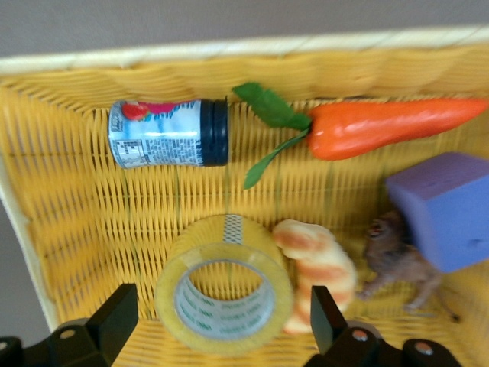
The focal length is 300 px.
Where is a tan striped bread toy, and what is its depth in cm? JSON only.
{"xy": [323, 264], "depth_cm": 24.3}
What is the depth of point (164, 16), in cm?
21.8
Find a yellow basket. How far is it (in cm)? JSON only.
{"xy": [97, 225], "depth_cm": 26.5}
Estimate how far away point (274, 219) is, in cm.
26.8
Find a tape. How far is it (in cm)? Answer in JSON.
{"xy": [212, 325], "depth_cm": 26.2}
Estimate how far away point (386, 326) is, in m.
0.294
